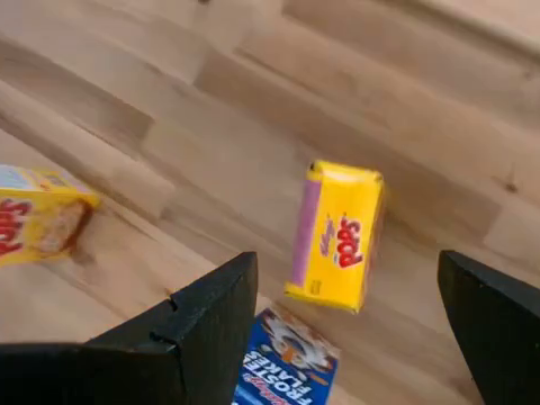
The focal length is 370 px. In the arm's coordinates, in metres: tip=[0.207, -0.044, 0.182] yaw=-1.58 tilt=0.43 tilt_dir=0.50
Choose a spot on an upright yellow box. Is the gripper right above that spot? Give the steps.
Upright yellow box: pixel (338, 235)
Where the gripper would land: (373, 241)
Gap right in the image ≈ -0.017 m
Gap up in the image ≈ 0.004 m
Image right, in the arm's axes = (cos(yaw), sin(yaw)) = (cos(-1.58), sin(-1.58)) = (-0.009, -1.000)
Image up, in the arm's axes = (-sin(yaw), cos(yaw)) = (1.000, -0.009)
Move = gap right × image right + gap up × image up = -0.017 × (-0.009, -1.000) + 0.004 × (1.000, -0.009) = (0.004, 0.017) m
Goal = tip + move = (0.207, -0.044) + (0.004, 0.017) = (0.211, -0.027) m
Length of the move = √(0.004² + 0.017²) = 0.017 m
Lined up (within 0.02 m)? 0.017 < 0.02, so yes
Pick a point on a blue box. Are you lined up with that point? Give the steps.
Blue box: pixel (293, 366)
Where the gripper would land: (373, 241)
Gap right in the image ≈ -0.057 m
Gap up in the image ≈ -0.090 m
Image right, in the arm's axes = (cos(yaw), sin(yaw)) = (cos(-1.58), sin(-1.58)) = (-0.009, -1.000)
Image up, in the arm's axes = (-sin(yaw), cos(yaw)) = (1.000, -0.009)
Move = gap right × image right + gap up × image up = -0.057 × (-0.009, -1.000) + (-0.090) × (1.000, -0.009) = (-0.089, 0.058) m
Goal = tip + move = (0.207, -0.044) + (-0.089, 0.058) = (0.118, 0.014) m
Length of the move = √((-0.089)² + 0.058²) = 0.106 m
Lined up (within 0.02 m)? 0.106 ≥ 0.02, so no
